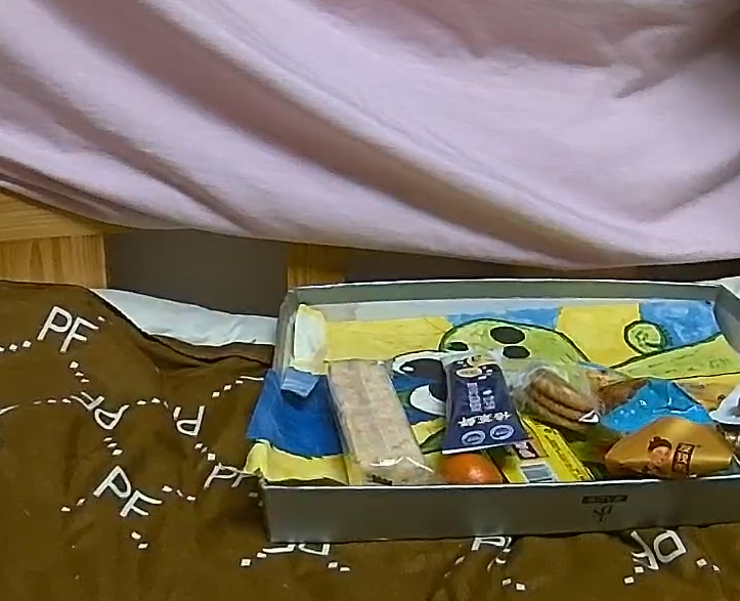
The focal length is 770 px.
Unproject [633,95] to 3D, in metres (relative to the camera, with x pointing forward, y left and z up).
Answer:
(0.648, -0.241, 0.192)

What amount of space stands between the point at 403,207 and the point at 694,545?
1.070 feet

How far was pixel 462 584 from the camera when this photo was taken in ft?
1.07

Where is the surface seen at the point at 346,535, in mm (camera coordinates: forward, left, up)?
(357, 10, -114)

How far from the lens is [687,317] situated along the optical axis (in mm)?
575

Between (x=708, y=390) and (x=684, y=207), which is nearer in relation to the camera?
(x=708, y=390)

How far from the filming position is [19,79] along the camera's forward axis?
0.52 meters

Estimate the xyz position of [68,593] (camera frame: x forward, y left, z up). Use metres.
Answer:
(0.291, 0.129, -0.124)

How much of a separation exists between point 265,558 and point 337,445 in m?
0.09

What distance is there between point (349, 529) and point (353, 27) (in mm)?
410

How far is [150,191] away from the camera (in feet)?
1.78

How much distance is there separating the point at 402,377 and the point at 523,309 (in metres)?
0.13

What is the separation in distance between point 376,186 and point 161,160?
0.16m

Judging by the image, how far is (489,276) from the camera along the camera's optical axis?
61.4cm

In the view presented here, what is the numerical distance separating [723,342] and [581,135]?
20.2 centimetres

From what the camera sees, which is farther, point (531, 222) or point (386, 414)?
point (531, 222)

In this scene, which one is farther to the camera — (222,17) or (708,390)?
(222,17)

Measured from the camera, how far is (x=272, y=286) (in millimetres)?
612

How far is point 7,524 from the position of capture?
12.24 inches

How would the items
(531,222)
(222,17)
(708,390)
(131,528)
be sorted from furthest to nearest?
(531,222) → (222,17) → (708,390) → (131,528)

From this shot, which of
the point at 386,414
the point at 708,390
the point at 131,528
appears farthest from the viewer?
the point at 708,390

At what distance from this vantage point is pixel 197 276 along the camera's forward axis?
60.6 cm

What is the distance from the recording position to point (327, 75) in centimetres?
55.3
